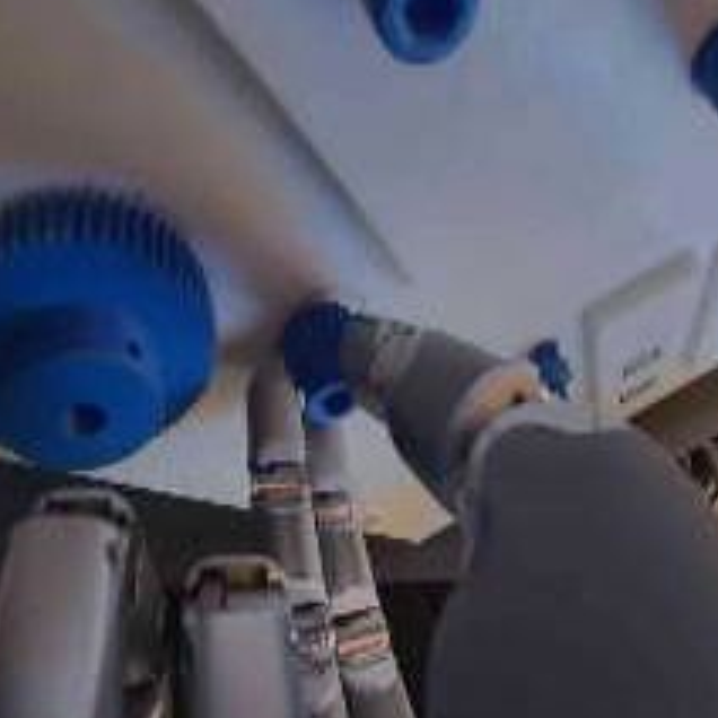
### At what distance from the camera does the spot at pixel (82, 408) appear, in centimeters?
9.1 cm

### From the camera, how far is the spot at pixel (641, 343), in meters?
0.189 m

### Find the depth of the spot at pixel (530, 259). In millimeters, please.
134 mm

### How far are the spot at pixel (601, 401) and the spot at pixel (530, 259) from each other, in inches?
5.1 in

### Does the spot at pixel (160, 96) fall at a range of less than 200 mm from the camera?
Yes

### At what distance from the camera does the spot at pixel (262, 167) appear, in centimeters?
9.2 cm

